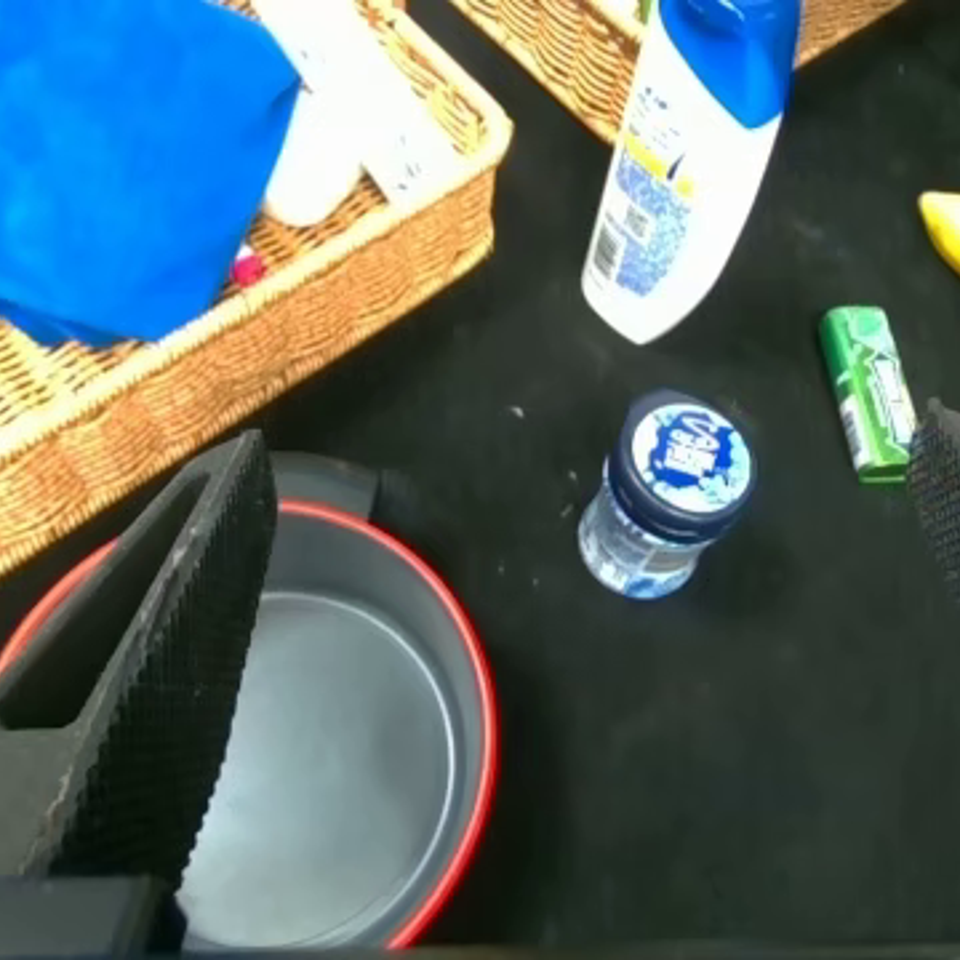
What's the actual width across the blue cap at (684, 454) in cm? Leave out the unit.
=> 4.6
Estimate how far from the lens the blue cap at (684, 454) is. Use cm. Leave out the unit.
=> 28.2
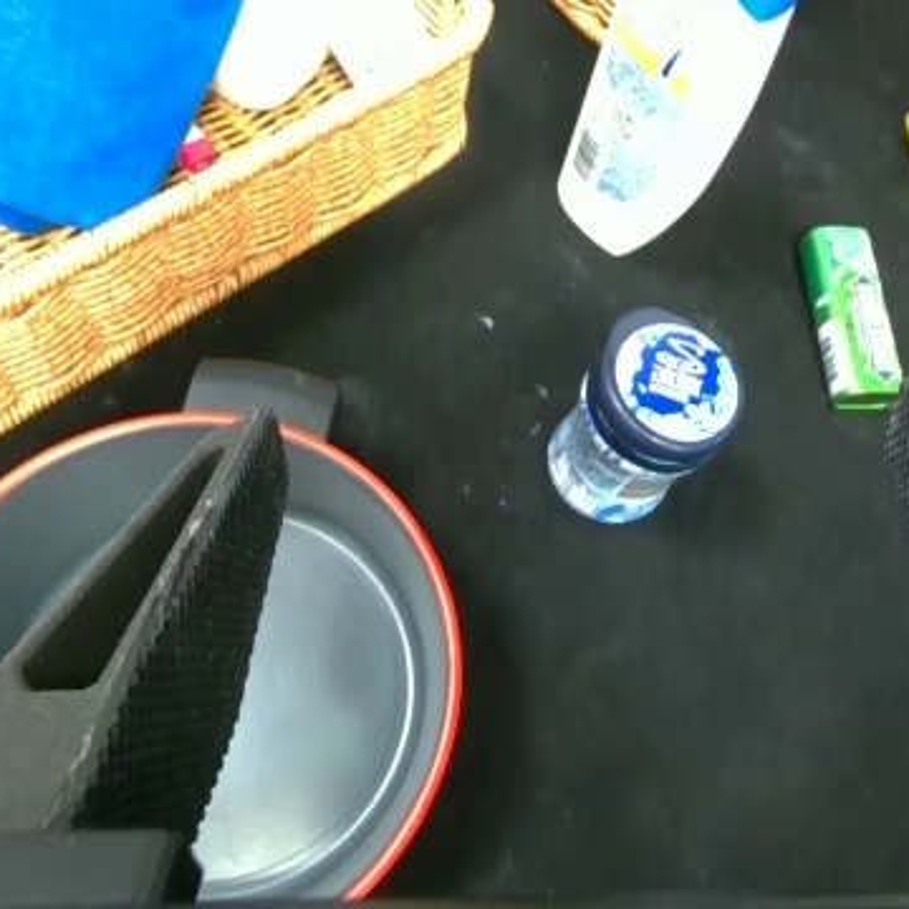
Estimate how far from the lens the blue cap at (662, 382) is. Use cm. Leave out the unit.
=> 24.8
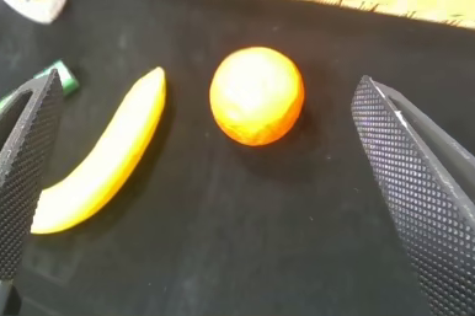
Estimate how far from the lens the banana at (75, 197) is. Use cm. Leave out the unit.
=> 31.2
